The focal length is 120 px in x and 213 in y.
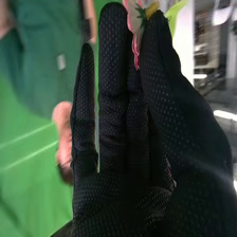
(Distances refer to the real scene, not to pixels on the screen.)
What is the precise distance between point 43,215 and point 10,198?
0.998ft

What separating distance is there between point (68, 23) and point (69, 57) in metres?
0.104

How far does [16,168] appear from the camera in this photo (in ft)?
3.507

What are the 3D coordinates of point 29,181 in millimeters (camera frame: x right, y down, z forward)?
(-869, 344, 1137)

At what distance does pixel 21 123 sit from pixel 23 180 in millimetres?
321

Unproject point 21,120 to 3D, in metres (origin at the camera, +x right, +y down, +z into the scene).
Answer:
(-0.847, 0.011, 1.024)

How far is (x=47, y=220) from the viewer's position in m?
1.258

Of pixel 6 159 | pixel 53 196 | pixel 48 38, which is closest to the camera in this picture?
pixel 48 38

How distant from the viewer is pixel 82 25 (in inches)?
13.43

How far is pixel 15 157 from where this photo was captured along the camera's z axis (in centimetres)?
104.8

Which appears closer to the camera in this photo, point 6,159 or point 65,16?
point 65,16

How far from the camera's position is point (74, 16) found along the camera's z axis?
2.206 ft

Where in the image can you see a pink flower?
[139,21]

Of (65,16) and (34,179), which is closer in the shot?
(65,16)

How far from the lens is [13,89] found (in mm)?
616

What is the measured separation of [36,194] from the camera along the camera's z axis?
1182 millimetres

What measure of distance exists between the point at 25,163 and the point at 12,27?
77.7 cm

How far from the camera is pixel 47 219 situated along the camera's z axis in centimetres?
125.6
